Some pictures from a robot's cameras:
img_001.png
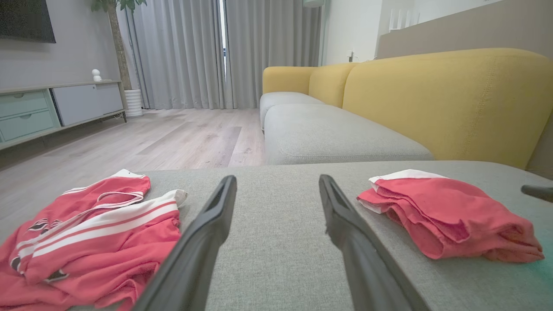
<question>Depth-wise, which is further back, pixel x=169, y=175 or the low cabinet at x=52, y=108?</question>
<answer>the low cabinet at x=52, y=108</answer>
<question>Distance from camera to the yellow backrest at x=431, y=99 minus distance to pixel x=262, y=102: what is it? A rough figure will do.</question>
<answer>around -1.3 m</answer>
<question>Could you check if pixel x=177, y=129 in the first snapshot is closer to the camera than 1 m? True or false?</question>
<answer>false</answer>
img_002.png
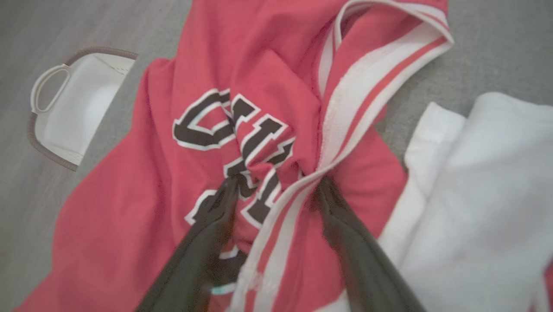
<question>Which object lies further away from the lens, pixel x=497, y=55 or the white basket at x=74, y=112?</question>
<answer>the white basket at x=74, y=112</answer>
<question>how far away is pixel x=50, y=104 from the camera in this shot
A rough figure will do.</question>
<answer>around 0.4 m</answer>
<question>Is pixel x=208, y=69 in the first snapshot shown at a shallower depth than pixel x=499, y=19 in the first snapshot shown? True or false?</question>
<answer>false</answer>
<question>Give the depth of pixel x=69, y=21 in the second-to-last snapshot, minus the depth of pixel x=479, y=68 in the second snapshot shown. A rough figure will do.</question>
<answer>2.0 m</answer>
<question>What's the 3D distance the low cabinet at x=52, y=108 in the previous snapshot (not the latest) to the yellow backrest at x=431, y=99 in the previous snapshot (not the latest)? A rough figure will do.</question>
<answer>around 2.6 m</answer>
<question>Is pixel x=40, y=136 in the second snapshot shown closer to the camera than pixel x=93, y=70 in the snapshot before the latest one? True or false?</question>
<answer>true</answer>
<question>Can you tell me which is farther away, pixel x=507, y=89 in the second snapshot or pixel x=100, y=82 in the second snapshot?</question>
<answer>pixel x=100, y=82 in the second snapshot</answer>
